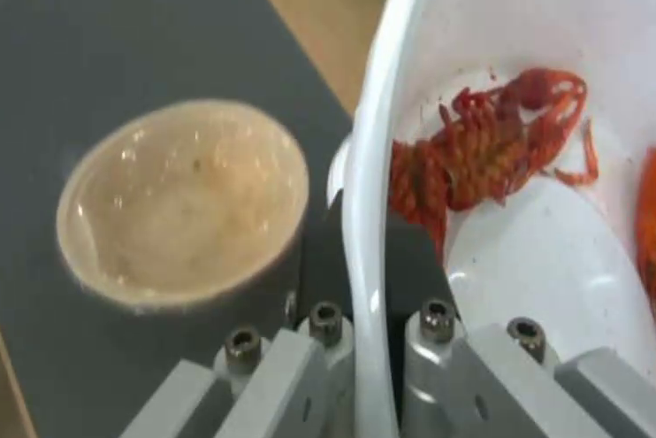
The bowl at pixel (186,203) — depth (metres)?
Estimated at 0.423 metres.
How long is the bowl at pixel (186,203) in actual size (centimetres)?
That's around 21.1 centimetres.
